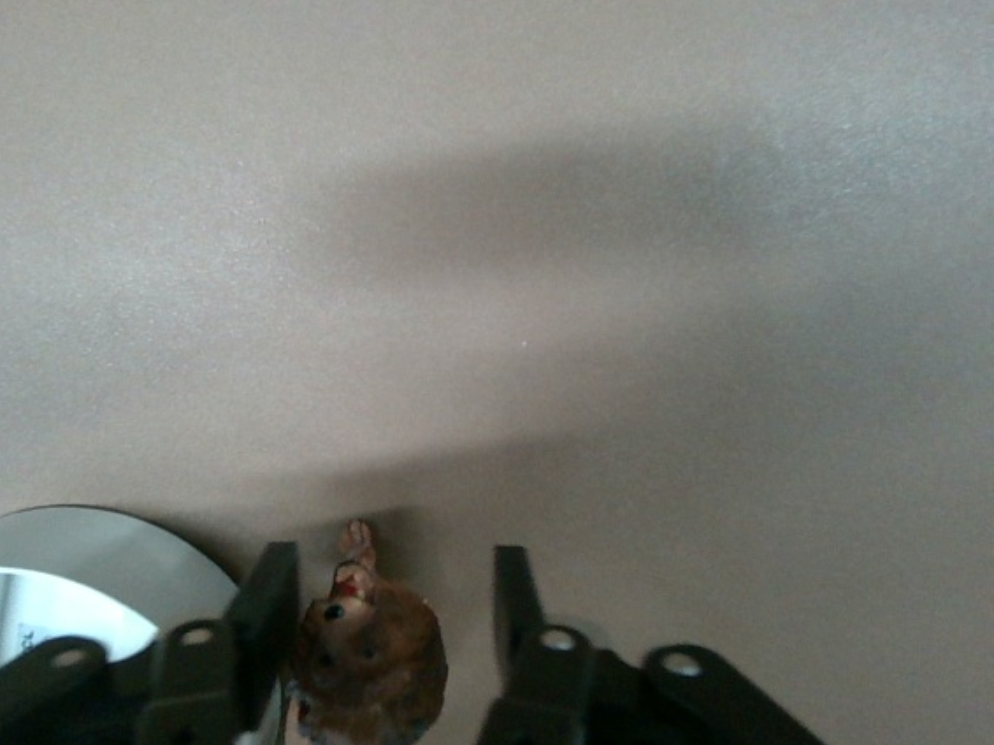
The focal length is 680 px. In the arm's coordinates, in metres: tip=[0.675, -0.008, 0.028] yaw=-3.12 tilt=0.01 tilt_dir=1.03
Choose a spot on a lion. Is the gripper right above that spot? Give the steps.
Lion: at (373, 672)
Where the gripper would land: (394, 609)
Error right in the image ≈ -0.002 m
Error up in the image ≈ 0.001 m
Image right, in the arm's axes = (cos(yaw), sin(yaw)) = (cos(-3.12), sin(-3.12)) = (-1.000, -0.022)
Image up, in the arm's axes = (-sin(yaw), cos(yaw)) = (0.022, -1.000)
Move = error right * image right + error up * image up = -0.002 * (-1.000, -0.022) + 0.001 * (0.022, -1.000) = (0.002, -0.001) m
Goal = tip + move = (0.675, -0.008) + (0.002, -0.001) = (0.677, -0.009) m
Length of the move = sqrt(0.002^2 + (-0.001)^2) = 0.002 m
Lined up (within 0.02 m)? 0.002 < 0.02, so yes
